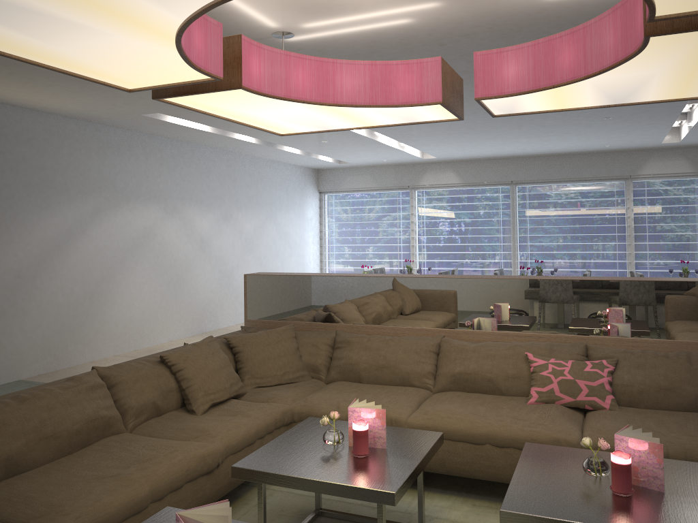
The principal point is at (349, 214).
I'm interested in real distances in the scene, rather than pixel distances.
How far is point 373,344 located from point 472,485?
3.11 ft

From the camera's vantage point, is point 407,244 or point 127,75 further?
point 407,244

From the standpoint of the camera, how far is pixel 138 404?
112 inches

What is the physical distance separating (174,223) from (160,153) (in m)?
0.88

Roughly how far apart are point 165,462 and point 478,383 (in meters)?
1.69

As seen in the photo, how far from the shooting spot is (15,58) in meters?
2.03

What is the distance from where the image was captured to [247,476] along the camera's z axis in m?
2.26

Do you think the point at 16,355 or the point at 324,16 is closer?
the point at 324,16

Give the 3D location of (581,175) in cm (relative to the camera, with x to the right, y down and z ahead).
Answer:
(366, -61, 950)

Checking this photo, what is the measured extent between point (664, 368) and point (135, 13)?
9.38 ft

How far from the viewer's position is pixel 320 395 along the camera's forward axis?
3315mm

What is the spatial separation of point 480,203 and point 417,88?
7650 mm

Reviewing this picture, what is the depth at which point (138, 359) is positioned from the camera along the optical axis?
10.6 ft

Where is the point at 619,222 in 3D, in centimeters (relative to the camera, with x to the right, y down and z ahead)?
(423, 13, 942)

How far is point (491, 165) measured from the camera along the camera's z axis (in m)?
10.1

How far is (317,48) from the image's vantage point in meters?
3.94

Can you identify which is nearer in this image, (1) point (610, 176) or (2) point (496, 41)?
(2) point (496, 41)

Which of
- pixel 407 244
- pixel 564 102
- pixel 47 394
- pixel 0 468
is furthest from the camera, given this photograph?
pixel 407 244

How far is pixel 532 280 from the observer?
355cm

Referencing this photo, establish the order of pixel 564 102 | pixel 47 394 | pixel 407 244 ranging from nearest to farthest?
pixel 47 394 < pixel 564 102 < pixel 407 244

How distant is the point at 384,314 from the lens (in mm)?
3907

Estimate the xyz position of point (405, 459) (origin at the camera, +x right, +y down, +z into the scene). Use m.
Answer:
(0.22, 0.95, 2.33)

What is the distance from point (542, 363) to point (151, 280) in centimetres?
518
